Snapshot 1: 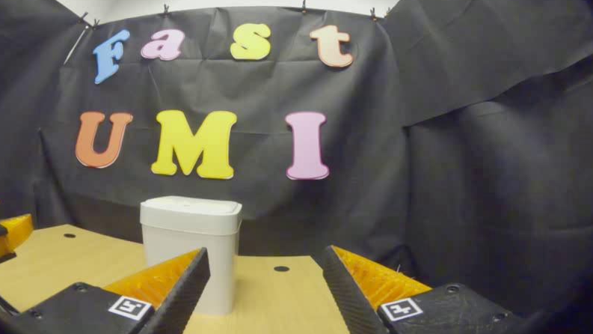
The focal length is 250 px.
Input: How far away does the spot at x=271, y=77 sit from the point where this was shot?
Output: ~100.0 cm
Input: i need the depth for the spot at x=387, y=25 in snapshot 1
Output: ~97.7 cm
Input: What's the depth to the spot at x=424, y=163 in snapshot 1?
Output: ~82.4 cm
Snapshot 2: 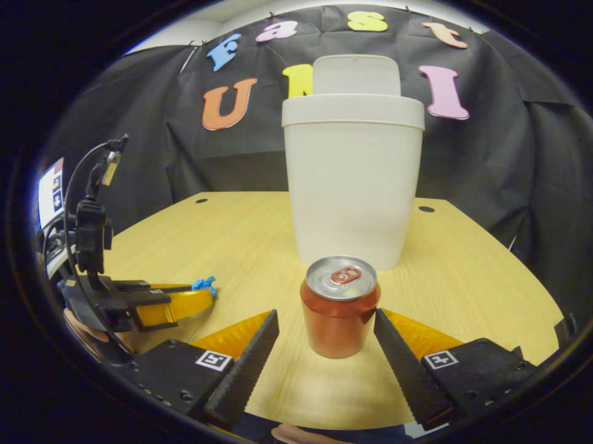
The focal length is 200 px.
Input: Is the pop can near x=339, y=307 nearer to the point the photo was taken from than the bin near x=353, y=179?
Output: yes
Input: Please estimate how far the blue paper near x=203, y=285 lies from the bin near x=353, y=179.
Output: ~28.1 cm
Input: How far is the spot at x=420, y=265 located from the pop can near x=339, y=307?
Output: ~25.5 cm
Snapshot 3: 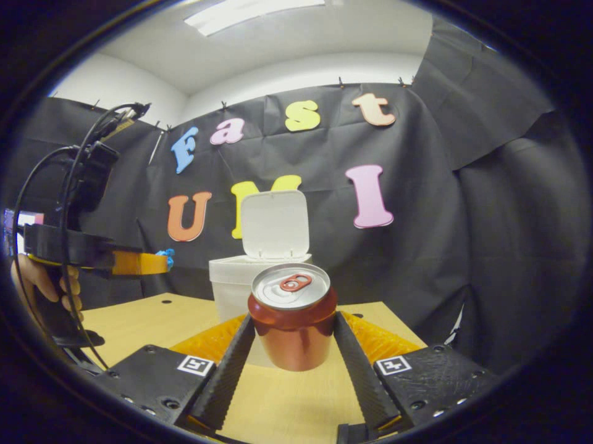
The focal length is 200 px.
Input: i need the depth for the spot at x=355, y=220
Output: ~79.5 cm
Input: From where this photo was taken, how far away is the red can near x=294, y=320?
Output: ~10.3 cm
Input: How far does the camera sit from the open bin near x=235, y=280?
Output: ~34.2 cm
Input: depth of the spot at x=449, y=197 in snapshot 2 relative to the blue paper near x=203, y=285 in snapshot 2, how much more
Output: ~33.3 cm
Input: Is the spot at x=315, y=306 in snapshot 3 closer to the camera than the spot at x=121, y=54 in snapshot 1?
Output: yes
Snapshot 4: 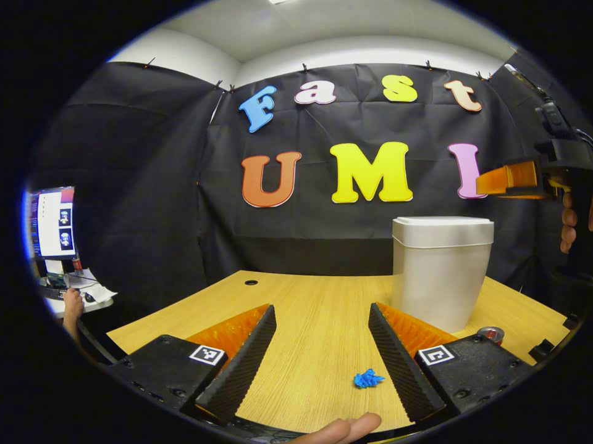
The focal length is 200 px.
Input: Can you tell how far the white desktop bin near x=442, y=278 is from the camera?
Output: ~24.7 cm
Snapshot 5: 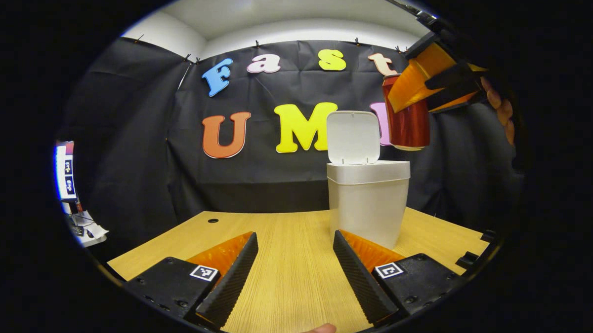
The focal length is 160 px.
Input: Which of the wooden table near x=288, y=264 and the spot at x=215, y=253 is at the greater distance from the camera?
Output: the wooden table near x=288, y=264
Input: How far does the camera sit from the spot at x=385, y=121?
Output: ~76.0 cm
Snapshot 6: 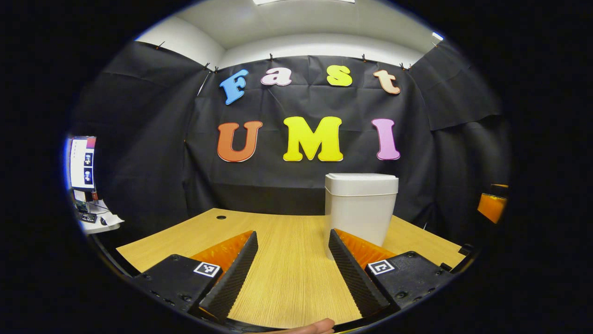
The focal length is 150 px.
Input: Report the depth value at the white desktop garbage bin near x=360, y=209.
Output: ~30.5 cm
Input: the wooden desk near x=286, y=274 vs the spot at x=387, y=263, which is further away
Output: the wooden desk near x=286, y=274
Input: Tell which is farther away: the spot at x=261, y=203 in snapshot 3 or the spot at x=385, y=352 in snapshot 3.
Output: the spot at x=261, y=203 in snapshot 3
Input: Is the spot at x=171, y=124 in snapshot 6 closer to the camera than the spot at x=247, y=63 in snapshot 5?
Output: yes
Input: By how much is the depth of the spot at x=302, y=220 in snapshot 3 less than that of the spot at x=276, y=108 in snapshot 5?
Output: 25.4 cm
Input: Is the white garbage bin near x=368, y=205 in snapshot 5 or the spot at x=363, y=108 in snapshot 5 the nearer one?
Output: the white garbage bin near x=368, y=205 in snapshot 5
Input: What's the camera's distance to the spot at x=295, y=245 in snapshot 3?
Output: ~52.5 cm
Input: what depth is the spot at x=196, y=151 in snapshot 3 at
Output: ~105.6 cm
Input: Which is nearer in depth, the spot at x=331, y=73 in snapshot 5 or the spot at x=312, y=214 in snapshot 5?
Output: the spot at x=312, y=214 in snapshot 5
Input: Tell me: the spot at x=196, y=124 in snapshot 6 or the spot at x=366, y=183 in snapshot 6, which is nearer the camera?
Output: the spot at x=366, y=183 in snapshot 6
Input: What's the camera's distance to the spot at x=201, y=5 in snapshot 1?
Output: ~100.9 cm
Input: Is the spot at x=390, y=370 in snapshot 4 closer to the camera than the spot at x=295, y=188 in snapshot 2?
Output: yes
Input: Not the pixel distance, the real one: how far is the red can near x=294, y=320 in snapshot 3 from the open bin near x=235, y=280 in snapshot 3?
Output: ~27.1 cm
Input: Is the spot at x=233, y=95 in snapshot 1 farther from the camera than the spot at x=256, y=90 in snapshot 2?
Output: yes
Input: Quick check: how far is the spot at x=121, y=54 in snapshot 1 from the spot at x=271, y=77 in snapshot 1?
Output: ~83.9 cm
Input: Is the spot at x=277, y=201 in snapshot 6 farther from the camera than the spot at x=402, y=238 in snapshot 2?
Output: yes
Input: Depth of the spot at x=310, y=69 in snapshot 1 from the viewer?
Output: ~99.8 cm
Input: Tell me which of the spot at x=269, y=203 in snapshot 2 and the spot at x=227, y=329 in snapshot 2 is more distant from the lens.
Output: the spot at x=269, y=203 in snapshot 2
